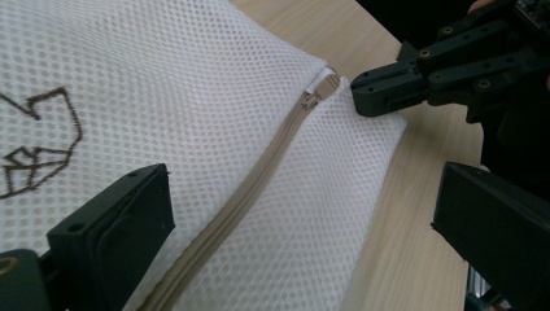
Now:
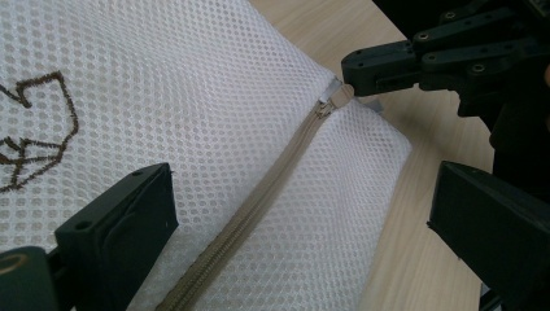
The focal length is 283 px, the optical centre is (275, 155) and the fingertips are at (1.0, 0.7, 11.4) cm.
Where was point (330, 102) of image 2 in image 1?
[315, 93]
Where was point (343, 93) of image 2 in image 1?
[328, 83]
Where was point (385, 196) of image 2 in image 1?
[374, 185]
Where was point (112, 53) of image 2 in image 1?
[108, 68]
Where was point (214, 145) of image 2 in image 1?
[204, 146]
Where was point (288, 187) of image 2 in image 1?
[274, 178]
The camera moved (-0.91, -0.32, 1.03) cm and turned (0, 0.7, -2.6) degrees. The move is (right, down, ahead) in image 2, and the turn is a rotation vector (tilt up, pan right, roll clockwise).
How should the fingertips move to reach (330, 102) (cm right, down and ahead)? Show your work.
Match in image 1: (315, 93)
Lens distortion: small
Corrected for the turn = (315, 93) rotated by (0, -0.7, 2.6) degrees = (314, 95)
Parallax in x = 314 - 330 = -16 px
Pixels from centre = 314 - 275 = 39 px
Depth = (focal length · move right - pixels from centre · move ahead) / parallax = (283 · (-0.91) - 39 · 1.03) / (-16) = (-257.53 - 40.17) / (-16) = -297.7 / (-16) = 18.6 cm
Right of the camera = (x - centre x) · depth / focal length = (330 - 275) · 18.6 / 283 = 3.6 cm
Down from the camera = (y - centre y) · depth / focal length = (102 - 155) · 18.6 / 283 = -3.5 cm
Offset = (right, down, depth) - fingertips = (3.6, -3.5, 18.6) - (1.0, 0.7, 11.4) = (2.6, -4.2, 7.2) cm
Between the fingers? no
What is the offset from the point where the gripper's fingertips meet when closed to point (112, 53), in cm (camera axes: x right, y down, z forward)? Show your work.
Match in image 1: (108, 68)
Lens distortion: small
Corrected for the turn = (108, 68) rotated by (0, -0.7, 2.6) degrees = (107, 60)
Parallax in y = 60 - 53 = 7 px, too small to triangulate
Estimated depth ≈ 12.0 cm
Right of the camera = (x - centre x) · depth / focal length = (112 - 275) · 12.0 / 283 = -6.9 cm
Down from the camera = (y - centre y) · depth / focal length = (53 - 155) · 12.0 / 283 = -4.3 cm
Offset = (right, down, depth) - fingertips = (-6.9, -4.3, 12.0) - (1.0, 0.7, 11.4) = (-7.9, -5.0, 0.6) cm
Between the fingers? no
